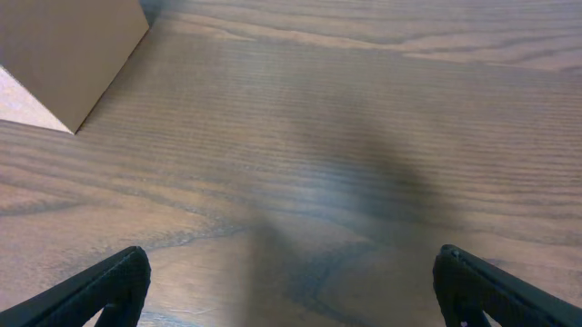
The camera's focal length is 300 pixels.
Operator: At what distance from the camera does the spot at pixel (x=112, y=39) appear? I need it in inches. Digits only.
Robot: 9
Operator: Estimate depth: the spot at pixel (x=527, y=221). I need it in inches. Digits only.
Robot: 8
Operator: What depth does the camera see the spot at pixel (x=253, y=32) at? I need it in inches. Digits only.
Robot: 11
